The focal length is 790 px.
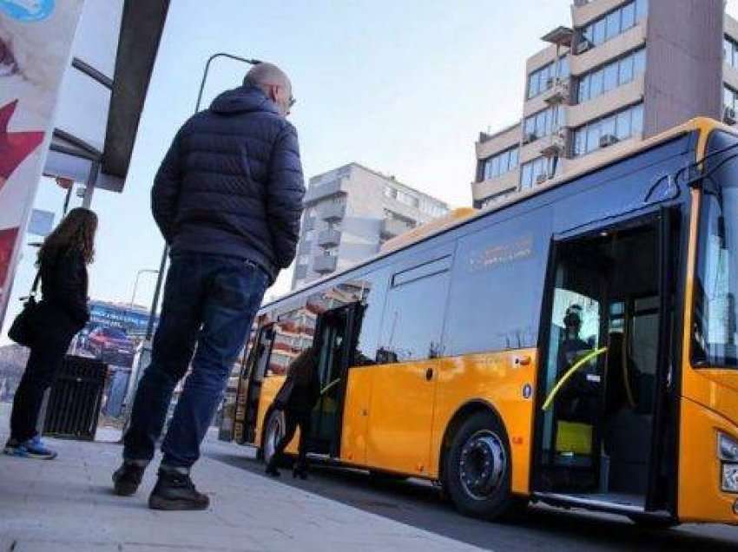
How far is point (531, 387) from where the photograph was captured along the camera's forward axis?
281 inches

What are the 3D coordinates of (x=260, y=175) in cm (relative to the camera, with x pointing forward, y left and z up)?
(419, 57, 53)

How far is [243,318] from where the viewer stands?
162 inches

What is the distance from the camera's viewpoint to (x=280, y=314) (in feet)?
48.0

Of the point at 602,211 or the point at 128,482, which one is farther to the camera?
the point at 602,211

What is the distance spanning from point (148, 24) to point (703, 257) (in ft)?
16.9

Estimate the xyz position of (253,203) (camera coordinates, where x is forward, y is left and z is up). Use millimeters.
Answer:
(4164, 609, 381)

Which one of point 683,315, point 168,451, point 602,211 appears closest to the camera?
point 168,451

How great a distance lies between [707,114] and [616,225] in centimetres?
4015

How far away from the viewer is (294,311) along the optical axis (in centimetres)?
1391

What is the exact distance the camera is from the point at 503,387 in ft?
24.7

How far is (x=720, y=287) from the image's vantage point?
5727 millimetres

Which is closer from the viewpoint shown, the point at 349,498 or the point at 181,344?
the point at 181,344

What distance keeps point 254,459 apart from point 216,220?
37.6 ft

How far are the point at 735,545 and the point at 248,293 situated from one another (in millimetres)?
6140

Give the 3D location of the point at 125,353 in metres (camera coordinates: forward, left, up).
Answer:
(50.09, 15.40, -4.91)

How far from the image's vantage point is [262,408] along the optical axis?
14.2 metres

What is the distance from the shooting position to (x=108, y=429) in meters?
18.6

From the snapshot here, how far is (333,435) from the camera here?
11.3 m

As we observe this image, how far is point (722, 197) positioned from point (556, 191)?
1966mm

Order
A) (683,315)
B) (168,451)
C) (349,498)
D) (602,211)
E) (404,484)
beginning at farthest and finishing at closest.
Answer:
(404,484) → (349,498) → (602,211) → (683,315) → (168,451)

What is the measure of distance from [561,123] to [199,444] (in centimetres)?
4492

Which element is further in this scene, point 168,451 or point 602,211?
point 602,211
